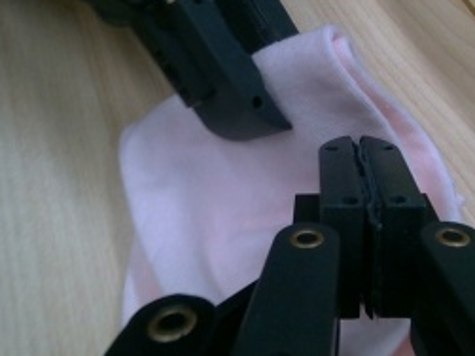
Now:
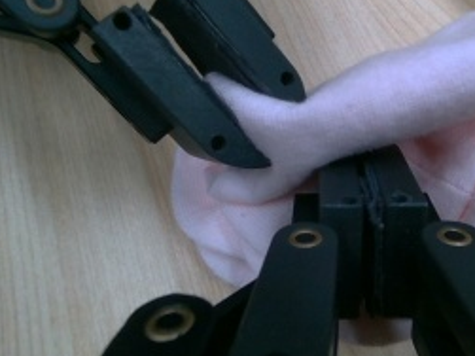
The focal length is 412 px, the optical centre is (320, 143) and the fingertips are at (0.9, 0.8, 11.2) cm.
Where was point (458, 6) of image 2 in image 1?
[430, 70]
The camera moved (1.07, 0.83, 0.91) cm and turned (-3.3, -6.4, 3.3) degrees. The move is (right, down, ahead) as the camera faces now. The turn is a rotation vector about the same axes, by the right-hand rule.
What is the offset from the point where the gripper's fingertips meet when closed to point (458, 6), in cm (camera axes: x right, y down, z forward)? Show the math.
Match in image 1: (430, 70)
Lens distortion: small
Without the rotation = (430, 70) rotated by (3.3, 6.4, -3.3) degrees = (477, 34)
Shift in y = 34 − 6 = 28 px
Pixels from centre = 34 − 143 = -109 px
Depth = (focal length × move down − pixels from centre × move ahead) / shift = (412 × 0.83 − (-109) × 0.91) / 28 = (341.96 − (-99.19)) / 28 = 441.15 / 28 = 15.8 cm
Right of the camera = (x − centre x) × depth / focal length = (458 − 320) × 15.8 / 412 = 5.3 cm
Down from the camera = (y − centre y) × depth / focal length = (6 − 143) × 15.8 / 412 = -5.3 cm
Offset = (right, down, depth) − fingertips = (5.3, -5.3, 15.8) − (0.9, 0.8, 11.2) = (4.4, -6.1, 4.6) cm
Between the fingers? no
